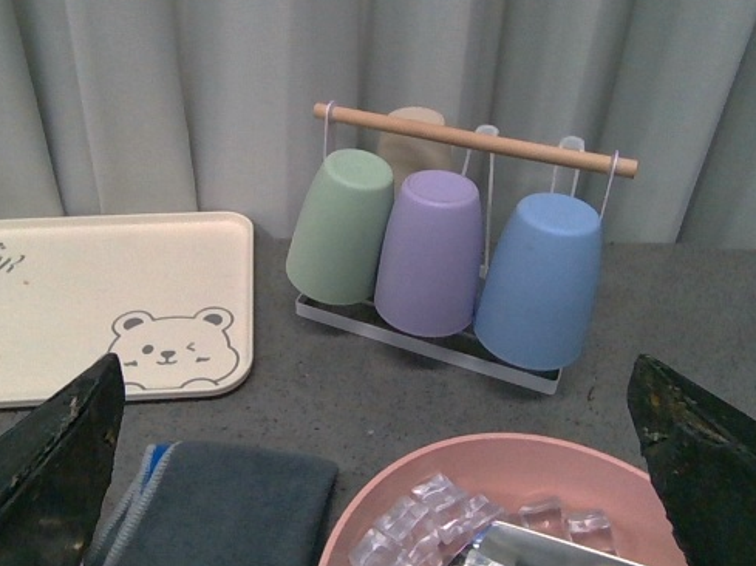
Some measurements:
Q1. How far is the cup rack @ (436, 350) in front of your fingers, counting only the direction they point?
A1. around 315 mm

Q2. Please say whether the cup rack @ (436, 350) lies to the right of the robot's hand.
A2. yep

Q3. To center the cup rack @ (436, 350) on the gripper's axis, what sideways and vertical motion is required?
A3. right: 93 mm and down: 269 mm

